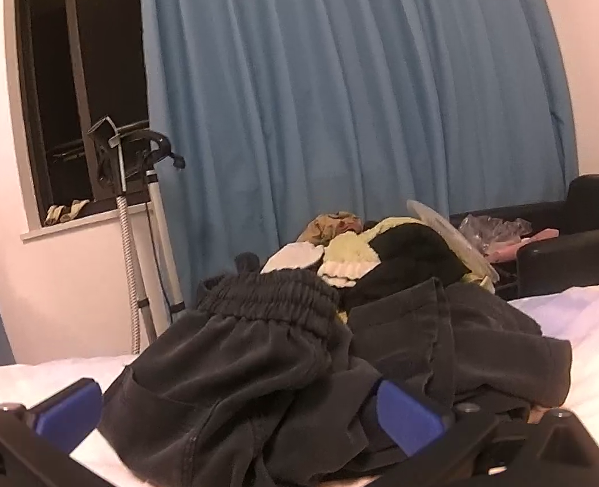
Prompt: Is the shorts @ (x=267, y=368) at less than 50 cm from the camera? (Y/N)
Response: Y

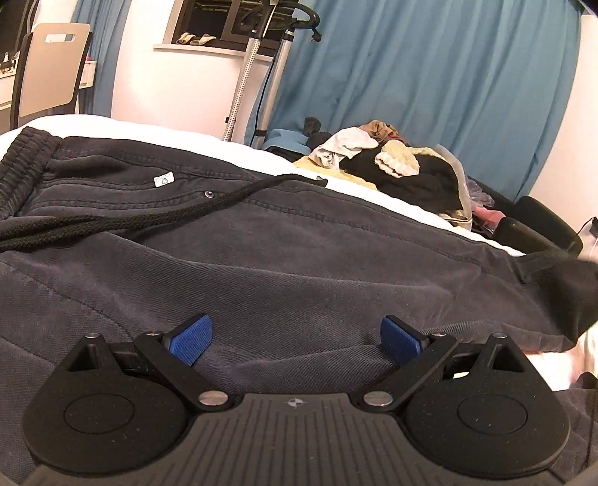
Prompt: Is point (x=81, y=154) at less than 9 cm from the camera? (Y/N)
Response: N

